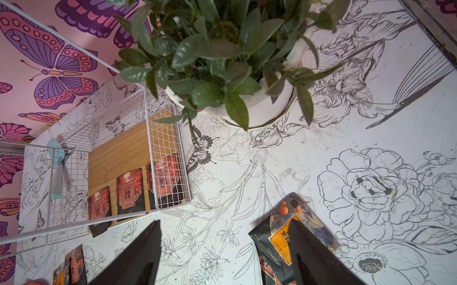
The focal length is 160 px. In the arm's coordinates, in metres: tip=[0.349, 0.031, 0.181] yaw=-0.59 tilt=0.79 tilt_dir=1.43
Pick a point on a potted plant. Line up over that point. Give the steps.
Potted plant: at (222, 49)
Spot straight below the gripper: (269, 200)
Gap right in the image ≈ 0.008 m, after correcting for the viewing angle (in raw pixels, the point is left of the landing spot)
Gap up in the image ≈ 0.098 m
Image right, in the arm's axes = (cos(yaw), sin(yaw)) = (cos(-0.59), sin(-0.59)) = (0.831, -0.556)
Image up, in the arm's axes = (-sin(yaw), cos(yaw)) = (0.556, 0.831)
Move = gap right × image right + gap up × image up = 0.008 × (0.831, -0.556) + 0.098 × (0.556, 0.831) = (0.061, 0.077) m
New position = tip + move = (0.349, 0.031) + (0.061, 0.077) = (0.410, 0.108) m
Distance to move = √(0.061² + 0.077²) = 0.098 m
Lined up already (within 0.02 m)? 0.098 ≥ 0.02, so no
